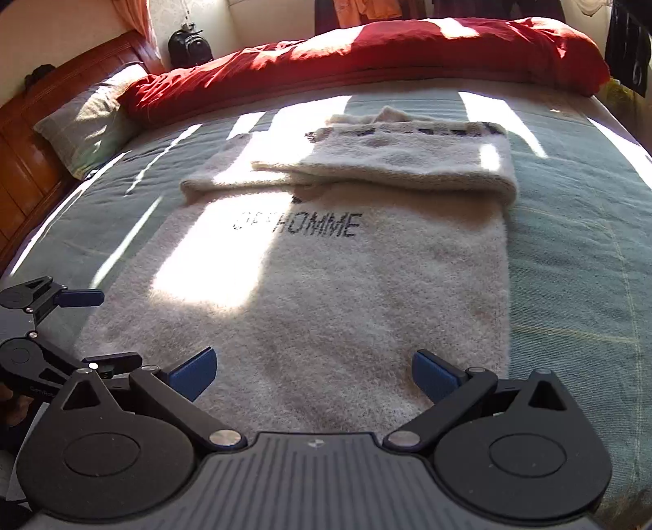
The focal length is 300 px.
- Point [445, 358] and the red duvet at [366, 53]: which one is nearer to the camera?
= point [445, 358]
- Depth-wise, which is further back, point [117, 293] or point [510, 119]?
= point [510, 119]
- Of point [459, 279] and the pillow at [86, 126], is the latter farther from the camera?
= yes
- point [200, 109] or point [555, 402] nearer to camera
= point [555, 402]
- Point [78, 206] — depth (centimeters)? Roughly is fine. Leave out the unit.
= 71
